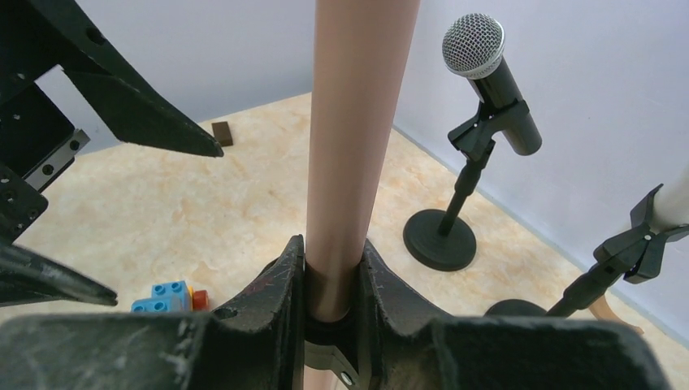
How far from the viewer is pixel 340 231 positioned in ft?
0.331

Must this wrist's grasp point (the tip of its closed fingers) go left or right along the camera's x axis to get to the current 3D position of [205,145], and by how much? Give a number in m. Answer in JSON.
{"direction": "left", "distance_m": 0.074}

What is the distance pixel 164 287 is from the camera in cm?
36.4

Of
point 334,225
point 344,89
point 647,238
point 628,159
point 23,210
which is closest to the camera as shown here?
point 344,89

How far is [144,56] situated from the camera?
0.598m

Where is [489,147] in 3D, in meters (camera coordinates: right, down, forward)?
(0.164, -0.056, 0.396)

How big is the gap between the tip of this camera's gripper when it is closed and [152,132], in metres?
0.128

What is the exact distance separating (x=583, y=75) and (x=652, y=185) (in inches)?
6.71

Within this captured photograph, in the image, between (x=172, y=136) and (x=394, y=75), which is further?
(x=172, y=136)

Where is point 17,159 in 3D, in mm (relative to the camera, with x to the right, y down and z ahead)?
(-172, -20, 183)

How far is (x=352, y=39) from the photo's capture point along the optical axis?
0.068 metres

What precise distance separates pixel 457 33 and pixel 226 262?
1.247 ft

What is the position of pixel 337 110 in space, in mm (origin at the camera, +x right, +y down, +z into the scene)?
(-2, -19, 78)

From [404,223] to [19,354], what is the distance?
53.7 cm

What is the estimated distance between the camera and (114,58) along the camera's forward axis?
17.6 centimetres

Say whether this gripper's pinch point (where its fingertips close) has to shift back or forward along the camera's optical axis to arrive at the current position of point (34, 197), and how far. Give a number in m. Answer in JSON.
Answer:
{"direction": "forward", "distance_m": 0.032}

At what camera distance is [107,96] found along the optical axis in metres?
0.183

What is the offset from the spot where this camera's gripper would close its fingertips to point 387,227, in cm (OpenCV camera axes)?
(7.1, 2.7, 39.5)

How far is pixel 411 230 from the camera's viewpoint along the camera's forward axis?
1.729 feet

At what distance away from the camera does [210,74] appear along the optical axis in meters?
0.691

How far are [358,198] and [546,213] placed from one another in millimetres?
587

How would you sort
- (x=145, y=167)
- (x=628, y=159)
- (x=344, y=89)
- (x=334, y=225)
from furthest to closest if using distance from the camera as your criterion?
(x=145, y=167)
(x=628, y=159)
(x=334, y=225)
(x=344, y=89)

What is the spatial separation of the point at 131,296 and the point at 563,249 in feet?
2.075

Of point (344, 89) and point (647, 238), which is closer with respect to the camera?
point (344, 89)

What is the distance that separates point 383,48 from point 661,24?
1.681ft

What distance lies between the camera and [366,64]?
0.234 feet

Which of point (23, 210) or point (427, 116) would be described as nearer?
point (23, 210)
